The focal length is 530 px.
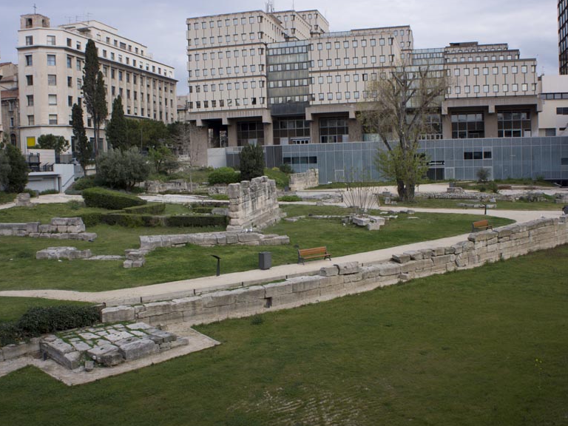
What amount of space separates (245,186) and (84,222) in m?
8.84

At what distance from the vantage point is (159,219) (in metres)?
27.6

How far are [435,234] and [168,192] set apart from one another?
29770 millimetres

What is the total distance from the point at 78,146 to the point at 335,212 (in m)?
31.2

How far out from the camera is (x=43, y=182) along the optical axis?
158 ft

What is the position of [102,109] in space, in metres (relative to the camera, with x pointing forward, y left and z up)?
(55.93, 19.21, 11.01)

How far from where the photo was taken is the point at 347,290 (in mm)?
15551

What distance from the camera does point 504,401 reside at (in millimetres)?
8133

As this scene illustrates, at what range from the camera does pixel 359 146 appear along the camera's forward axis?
63398 millimetres

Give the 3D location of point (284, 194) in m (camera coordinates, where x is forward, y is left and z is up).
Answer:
(48.29, -0.03, 1.73)

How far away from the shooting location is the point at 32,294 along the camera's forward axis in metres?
14.4

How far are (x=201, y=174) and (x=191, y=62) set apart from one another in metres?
22.1

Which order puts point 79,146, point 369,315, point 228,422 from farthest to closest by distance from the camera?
point 79,146
point 369,315
point 228,422

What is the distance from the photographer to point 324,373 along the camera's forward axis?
9.45 meters

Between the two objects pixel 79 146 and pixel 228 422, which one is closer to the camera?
pixel 228 422

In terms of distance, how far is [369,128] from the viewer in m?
47.7

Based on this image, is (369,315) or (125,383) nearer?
(125,383)

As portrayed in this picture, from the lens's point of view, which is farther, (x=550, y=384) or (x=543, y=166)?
(x=543, y=166)

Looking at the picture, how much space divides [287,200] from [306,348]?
31.1 meters

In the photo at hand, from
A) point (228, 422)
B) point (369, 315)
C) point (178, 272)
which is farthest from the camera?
point (178, 272)

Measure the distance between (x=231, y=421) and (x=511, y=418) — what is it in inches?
159

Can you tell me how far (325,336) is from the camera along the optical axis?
1156 cm

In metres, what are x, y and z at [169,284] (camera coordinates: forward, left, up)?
(15.04, 3.24, -2.02)
